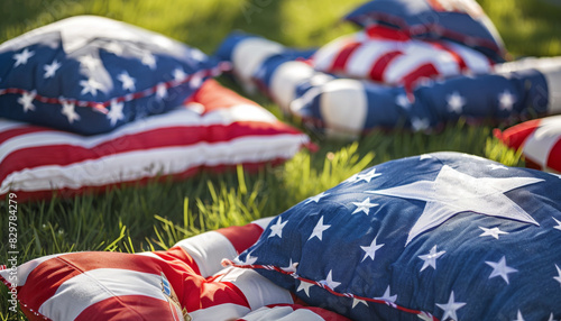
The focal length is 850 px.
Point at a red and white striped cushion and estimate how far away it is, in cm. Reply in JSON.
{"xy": [396, 57], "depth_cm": 181.9}
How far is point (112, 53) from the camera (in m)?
1.388
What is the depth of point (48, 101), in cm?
132.8
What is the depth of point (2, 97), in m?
1.351
